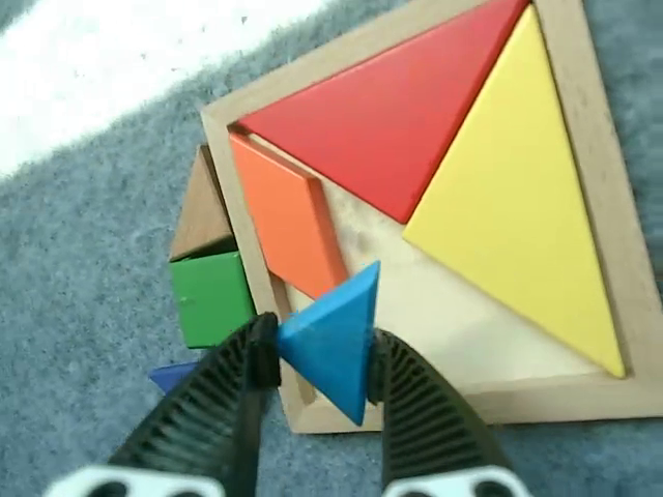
Could you figure out which of the orange parallelogram located at [291, 222] and the light blue triangle located at [329, 343] is farther away?
Answer:
My answer is the orange parallelogram.
How far is the spot at pixel [322, 372] from me, looking through this camera?
Answer:
I'd estimate 112 mm.
Pick the farther one: the spot at pixel [58, 455] or the spot at pixel [253, 282].
Answer:
The farther one is the spot at pixel [58, 455].
What depth would a depth sensor at the camera report for the spot at pixel [453, 153]?
Answer:
125 mm or so.
How far back from the spot at pixel [551, 298] is the spot at pixel [107, 80] along the optical axis?
Answer:
It's 70 mm farther away.
The spot at pixel [90, 259] to the orange parallelogram located at [291, 222], how far?
Answer:
My estimate is 113 mm.
In this picture, how far from the camera is the spot at pixel [90, 259]?
Answer:
I'd say 208 mm.
From the light blue triangle located at [329, 343], how far is the spot at pixel [253, 282]?
Answer:
Estimated: 59 mm.
